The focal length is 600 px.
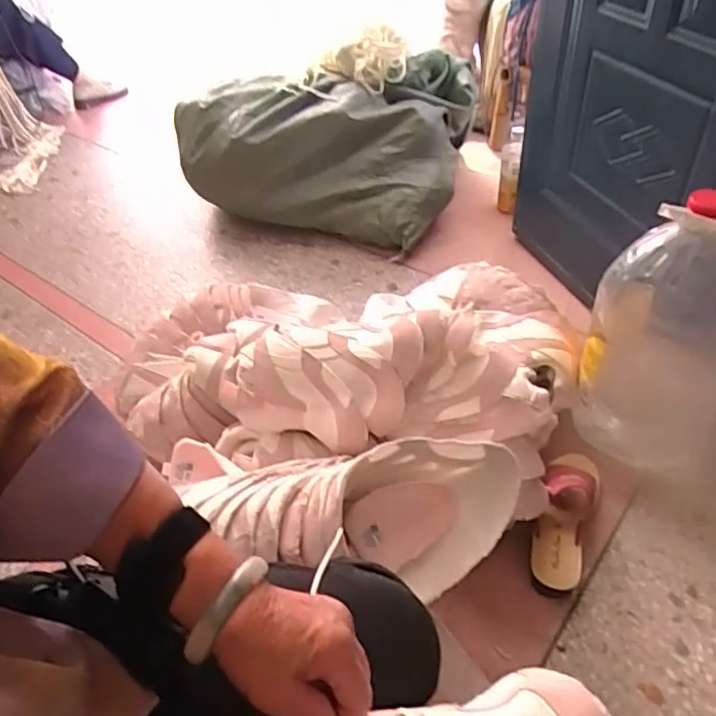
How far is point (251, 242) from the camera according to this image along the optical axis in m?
1.40

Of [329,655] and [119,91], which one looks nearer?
[329,655]

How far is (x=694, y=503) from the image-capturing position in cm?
87.9

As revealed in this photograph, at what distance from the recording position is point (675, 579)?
2.623 ft

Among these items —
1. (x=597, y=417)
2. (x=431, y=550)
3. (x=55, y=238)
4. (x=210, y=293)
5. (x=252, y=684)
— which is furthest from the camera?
(x=55, y=238)

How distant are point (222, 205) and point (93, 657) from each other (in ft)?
3.98

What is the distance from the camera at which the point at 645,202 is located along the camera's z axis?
949 mm

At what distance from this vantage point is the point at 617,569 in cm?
81.5

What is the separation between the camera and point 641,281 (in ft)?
2.58

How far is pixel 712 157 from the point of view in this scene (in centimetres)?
81.9

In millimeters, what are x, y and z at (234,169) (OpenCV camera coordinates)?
(-274, -419, 1330)

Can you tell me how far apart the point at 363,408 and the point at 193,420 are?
1.010 ft

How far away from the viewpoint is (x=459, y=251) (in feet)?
4.55

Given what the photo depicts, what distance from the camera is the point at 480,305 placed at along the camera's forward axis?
41.21 inches

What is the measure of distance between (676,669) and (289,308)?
2.733ft

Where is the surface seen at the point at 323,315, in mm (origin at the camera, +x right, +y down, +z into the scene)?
(-67, -82, 1149)

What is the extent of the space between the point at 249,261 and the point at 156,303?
228 mm

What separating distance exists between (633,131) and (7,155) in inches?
68.47

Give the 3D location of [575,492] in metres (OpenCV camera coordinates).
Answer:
(0.312, 0.192, 0.857)

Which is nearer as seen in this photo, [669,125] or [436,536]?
[436,536]

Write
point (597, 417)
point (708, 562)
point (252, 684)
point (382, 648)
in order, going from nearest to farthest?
point (252, 684)
point (382, 648)
point (708, 562)
point (597, 417)

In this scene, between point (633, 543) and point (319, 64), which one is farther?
point (319, 64)

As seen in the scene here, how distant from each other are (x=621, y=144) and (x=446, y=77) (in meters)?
0.59
